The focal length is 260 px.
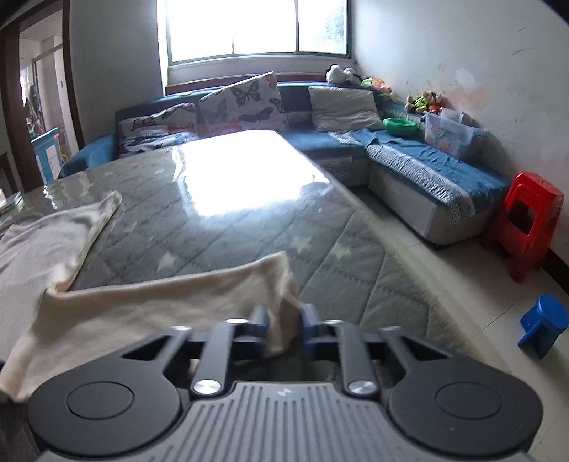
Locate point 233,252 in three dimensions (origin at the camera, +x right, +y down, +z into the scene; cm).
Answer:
(-4.6, 0.6, 24.0)

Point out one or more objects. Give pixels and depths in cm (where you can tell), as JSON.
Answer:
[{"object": "blue corner sofa", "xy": [409, 160], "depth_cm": 132.6}, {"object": "clear plastic bin", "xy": [448, 133]}, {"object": "red stool", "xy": [530, 220]}, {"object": "green bowl", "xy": [400, 126], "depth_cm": 168.7}, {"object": "blue stool", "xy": [544, 325]}]

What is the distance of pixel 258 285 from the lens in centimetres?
16.9

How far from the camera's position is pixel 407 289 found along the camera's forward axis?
0.189m

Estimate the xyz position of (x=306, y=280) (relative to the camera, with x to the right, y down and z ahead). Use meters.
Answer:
(0.017, 0.027, 0.210)

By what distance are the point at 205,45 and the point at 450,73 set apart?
230.5cm

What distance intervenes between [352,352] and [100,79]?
2.396 m

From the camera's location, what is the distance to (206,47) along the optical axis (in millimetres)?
2086

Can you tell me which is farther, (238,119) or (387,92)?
(387,92)

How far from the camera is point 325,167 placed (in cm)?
161.2

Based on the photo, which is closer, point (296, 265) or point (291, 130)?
point (296, 265)

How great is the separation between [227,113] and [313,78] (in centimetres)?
110.4

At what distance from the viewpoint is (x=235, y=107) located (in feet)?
5.650

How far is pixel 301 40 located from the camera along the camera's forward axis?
228.4 centimetres

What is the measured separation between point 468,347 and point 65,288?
34.9 centimetres

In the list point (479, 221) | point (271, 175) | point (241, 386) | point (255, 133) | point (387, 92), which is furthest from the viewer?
point (387, 92)

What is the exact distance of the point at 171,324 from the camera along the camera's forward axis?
156 mm

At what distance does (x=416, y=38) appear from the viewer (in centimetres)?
153.1
